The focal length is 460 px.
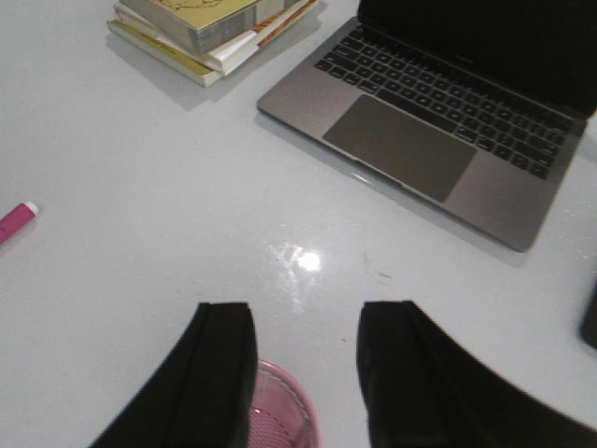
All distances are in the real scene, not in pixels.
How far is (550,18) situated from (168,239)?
0.44 m

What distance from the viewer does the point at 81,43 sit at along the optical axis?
53.0cm

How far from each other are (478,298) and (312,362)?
0.494 ft

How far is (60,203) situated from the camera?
0.41 m

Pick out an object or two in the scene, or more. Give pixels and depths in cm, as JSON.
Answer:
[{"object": "holder", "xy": [284, 411], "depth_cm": 30.6}]

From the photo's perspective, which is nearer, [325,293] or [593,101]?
[325,293]

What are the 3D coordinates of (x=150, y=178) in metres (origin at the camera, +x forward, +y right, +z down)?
(0.430, -0.135, -0.032)

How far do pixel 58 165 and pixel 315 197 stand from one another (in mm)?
241

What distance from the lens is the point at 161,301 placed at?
14.28 inches

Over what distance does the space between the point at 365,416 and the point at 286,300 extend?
0.10 m

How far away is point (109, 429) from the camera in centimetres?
7.2

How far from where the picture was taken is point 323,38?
568mm

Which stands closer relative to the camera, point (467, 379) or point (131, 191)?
point (467, 379)

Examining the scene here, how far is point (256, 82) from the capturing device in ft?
1.69

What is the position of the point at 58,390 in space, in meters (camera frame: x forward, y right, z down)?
(0.321, -0.164, 0.123)

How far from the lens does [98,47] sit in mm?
529

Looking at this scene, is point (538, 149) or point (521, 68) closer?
point (538, 149)

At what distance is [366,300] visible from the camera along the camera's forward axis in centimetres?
37.6
